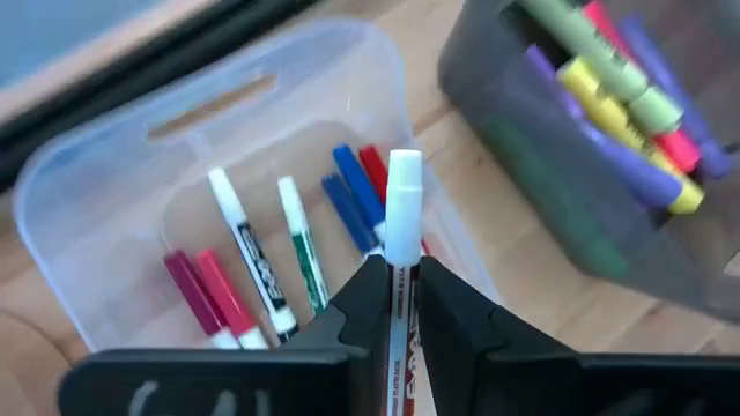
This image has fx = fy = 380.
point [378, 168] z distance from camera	20.4 cm
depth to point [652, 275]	18.9 cm
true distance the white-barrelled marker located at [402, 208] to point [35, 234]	19.1 cm
